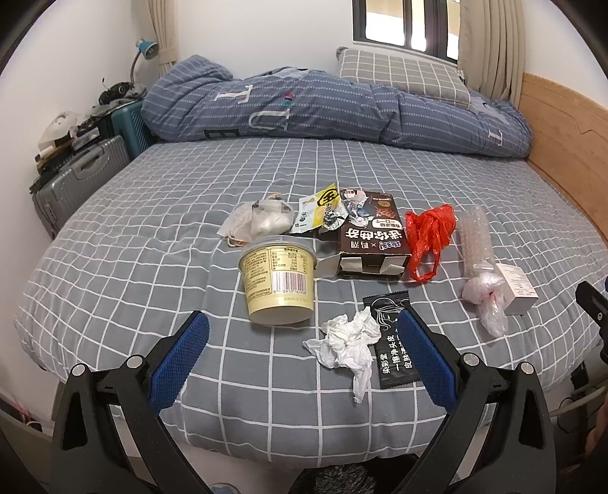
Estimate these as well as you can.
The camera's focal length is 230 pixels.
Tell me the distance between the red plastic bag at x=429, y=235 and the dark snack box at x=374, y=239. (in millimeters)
82 millimeters
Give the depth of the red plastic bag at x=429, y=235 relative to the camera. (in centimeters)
28.4 centimeters
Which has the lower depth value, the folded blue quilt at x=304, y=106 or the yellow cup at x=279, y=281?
The yellow cup
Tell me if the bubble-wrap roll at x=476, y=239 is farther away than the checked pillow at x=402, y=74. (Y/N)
N
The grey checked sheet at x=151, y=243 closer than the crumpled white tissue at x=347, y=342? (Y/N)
N
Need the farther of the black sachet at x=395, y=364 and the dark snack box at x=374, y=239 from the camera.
The dark snack box
